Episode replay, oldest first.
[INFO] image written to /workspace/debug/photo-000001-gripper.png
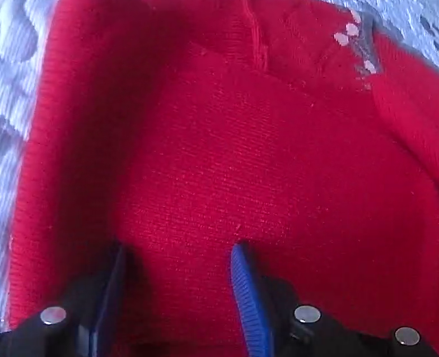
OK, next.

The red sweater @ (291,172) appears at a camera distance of 5.2 inches.
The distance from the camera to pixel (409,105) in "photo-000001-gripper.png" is 7.1 inches.
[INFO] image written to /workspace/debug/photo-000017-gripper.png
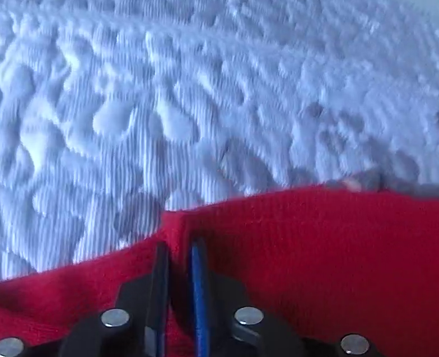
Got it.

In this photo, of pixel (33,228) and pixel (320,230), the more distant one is pixel (320,230).
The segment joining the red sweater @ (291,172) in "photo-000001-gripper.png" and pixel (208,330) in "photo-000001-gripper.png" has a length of 2.6 inches.
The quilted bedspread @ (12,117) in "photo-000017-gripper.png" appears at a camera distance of 5.6 inches.
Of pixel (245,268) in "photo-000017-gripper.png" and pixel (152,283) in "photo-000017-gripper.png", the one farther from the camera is pixel (245,268) in "photo-000017-gripper.png".
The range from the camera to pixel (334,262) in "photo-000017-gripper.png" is 5.9 inches.
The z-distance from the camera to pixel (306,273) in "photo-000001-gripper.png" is 4.9 inches.
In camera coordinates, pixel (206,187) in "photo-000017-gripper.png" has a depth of 6.1 inches.
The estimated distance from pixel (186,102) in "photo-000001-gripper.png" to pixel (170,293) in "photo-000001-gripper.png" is 2.7 inches.
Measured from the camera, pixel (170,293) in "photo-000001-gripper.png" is 4.3 inches away.
